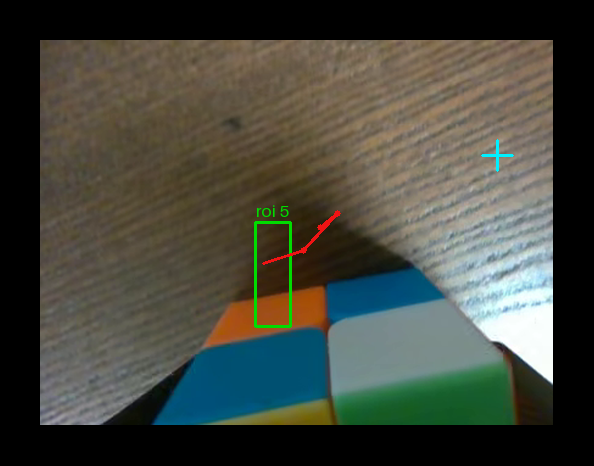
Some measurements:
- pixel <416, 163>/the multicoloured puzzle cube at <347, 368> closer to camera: multicoloured puzzle cube at <347, 368>
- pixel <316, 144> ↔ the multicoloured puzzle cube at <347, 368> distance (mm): 53
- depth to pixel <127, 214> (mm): 100
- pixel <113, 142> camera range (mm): 98
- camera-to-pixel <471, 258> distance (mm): 97
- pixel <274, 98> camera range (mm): 94
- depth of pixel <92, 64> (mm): 95
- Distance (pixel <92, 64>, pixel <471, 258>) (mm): 102
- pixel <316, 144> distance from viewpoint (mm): 95
